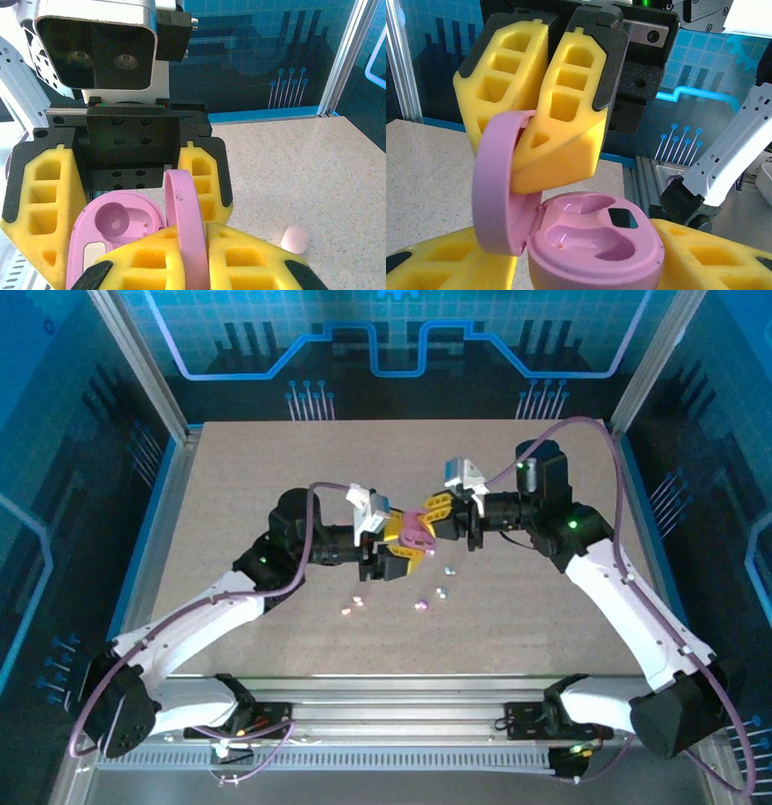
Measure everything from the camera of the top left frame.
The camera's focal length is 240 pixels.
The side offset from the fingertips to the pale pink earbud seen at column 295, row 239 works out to 18.0 centimeters to the right.
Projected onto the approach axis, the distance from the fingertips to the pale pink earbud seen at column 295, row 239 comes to 23.6 centimeters.
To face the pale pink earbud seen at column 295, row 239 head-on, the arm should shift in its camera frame down.
